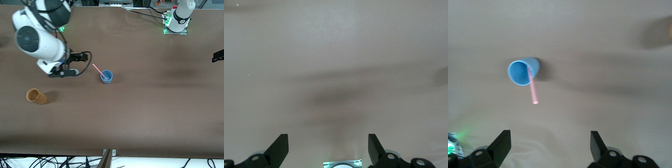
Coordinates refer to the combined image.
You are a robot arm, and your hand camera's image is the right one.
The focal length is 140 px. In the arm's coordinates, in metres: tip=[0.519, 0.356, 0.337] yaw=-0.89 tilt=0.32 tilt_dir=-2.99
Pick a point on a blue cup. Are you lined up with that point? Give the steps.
Blue cup: at (522, 72)
Spot straight below the gripper: (573, 64)
Gap right in the picture ≈ -0.176 m
Gap up in the picture ≈ -0.026 m
Picture right, in the arm's axes = (cos(yaw), sin(yaw)) = (cos(-0.89), sin(-0.89)) = (0.629, -0.777)
Picture up, in the arm's axes = (-sin(yaw), cos(yaw)) = (0.777, 0.629)
Move = gap right × picture right + gap up × picture up = -0.176 × (0.629, -0.777) + (-0.026) × (0.777, 0.629) = (-0.131, 0.120) m
Target = tip + move = (0.519, 0.356) + (-0.131, 0.120) = (0.388, 0.476) m
Length of the move = √((-0.131)² + 0.120²) = 0.178 m
Lined up (within 0.02 m)? 0.178 ≥ 0.02, so no
